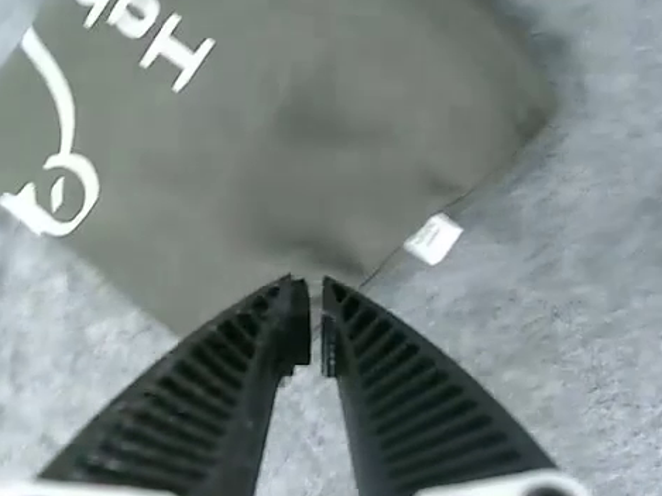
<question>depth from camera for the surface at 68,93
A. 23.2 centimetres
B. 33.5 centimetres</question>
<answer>A. 23.2 centimetres</answer>
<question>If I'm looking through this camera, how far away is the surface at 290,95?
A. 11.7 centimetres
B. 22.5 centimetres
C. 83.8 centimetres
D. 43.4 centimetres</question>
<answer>B. 22.5 centimetres</answer>
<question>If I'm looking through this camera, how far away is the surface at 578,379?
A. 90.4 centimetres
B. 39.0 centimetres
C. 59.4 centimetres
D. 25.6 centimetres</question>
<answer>D. 25.6 centimetres</answer>
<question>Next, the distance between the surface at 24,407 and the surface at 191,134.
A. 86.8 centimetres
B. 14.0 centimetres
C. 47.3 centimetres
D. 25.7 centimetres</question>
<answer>B. 14.0 centimetres</answer>
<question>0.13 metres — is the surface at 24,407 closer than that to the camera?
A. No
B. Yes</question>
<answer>A. No</answer>
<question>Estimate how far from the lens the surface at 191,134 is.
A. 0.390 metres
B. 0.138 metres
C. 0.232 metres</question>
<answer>C. 0.232 metres</answer>
